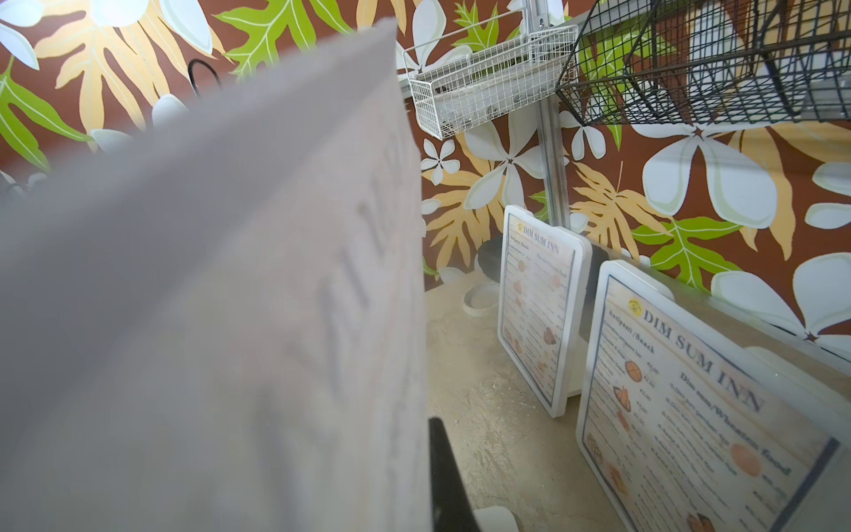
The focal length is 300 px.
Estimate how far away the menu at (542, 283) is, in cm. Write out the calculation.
Real size ≈ 21.4 cm
Edges: (535, 391), (546, 224)
Size in the image = √((546 − 535)² + (391 − 224)²) = 167 px
Depth = focal length × real size / size in the image = 300 × 21.4 / 167 = 38.4 cm
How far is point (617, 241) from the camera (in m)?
0.636
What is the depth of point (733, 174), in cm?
38.8
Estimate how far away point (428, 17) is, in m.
0.575
